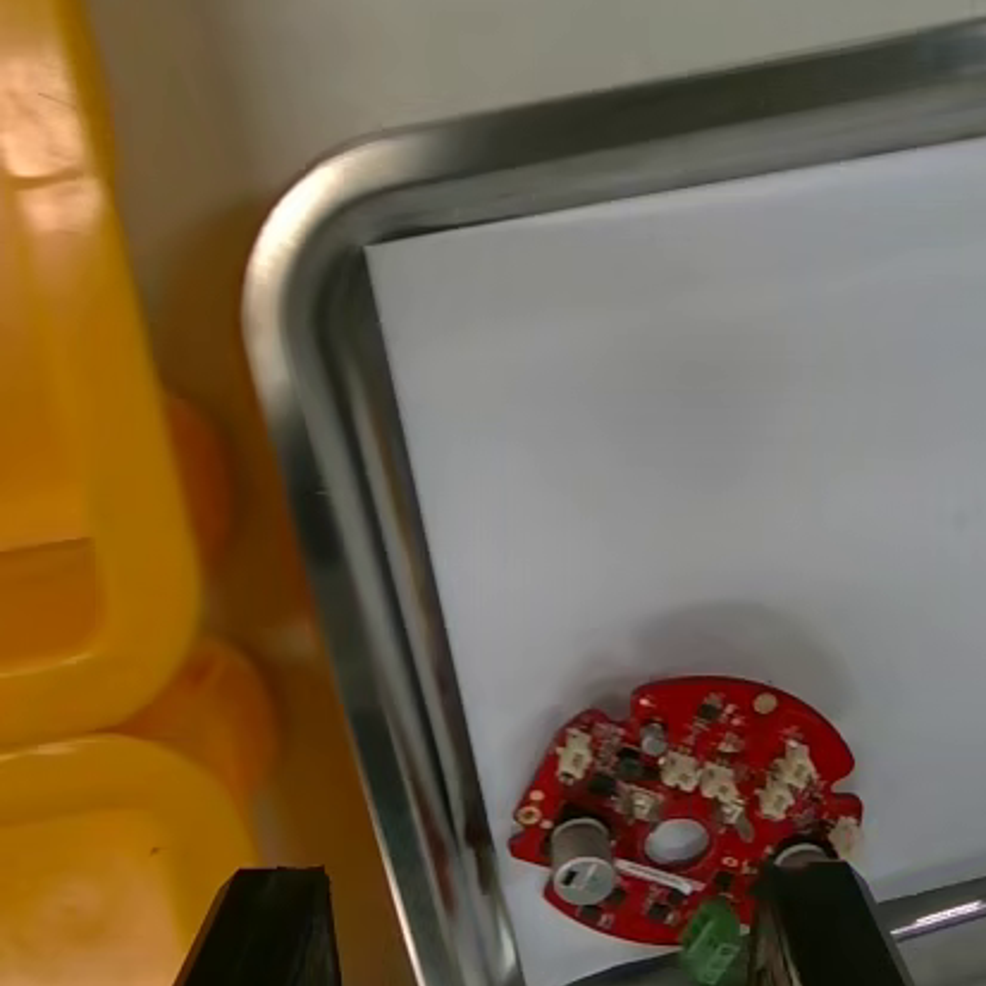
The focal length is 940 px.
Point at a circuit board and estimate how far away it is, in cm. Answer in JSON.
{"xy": [683, 796], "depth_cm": 24.8}
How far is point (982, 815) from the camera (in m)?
0.275
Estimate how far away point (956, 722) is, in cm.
26.7
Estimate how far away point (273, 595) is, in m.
0.234
